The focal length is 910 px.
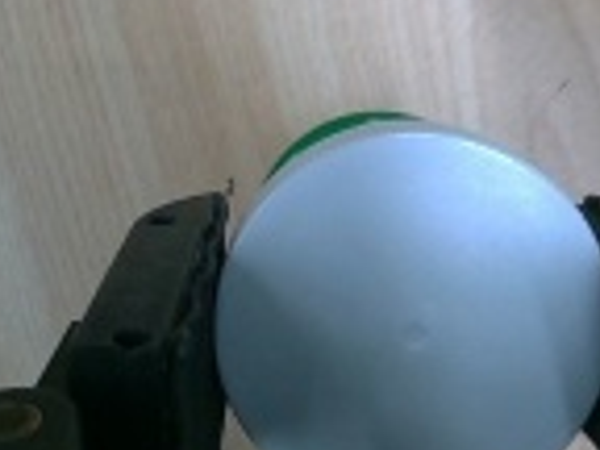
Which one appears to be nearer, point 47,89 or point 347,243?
point 347,243

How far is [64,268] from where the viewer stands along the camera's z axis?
6.89 inches

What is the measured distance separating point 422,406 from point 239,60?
97mm

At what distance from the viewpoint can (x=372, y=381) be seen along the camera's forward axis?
88 millimetres

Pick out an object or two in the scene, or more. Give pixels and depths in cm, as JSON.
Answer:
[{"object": "small white-capped bottle", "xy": [406, 318], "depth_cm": 8.7}]

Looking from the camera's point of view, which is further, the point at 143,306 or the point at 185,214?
the point at 185,214

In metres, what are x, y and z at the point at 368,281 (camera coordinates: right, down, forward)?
(0.007, 0.005, 0.087)

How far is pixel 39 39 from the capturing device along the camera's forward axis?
0.169 m

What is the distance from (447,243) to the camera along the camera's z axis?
8.7 centimetres

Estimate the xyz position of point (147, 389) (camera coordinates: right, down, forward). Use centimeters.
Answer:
(-1.2, 1.3, 7.3)

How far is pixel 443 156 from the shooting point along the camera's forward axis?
0.088 metres

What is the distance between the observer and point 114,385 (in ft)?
0.239

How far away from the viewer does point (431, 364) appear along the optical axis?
3.46 inches

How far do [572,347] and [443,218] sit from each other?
18 mm

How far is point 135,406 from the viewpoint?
0.073 m

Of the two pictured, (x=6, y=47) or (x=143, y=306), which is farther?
(x=6, y=47)

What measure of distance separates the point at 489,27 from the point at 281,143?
1.75 inches

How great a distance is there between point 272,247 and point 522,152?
95mm
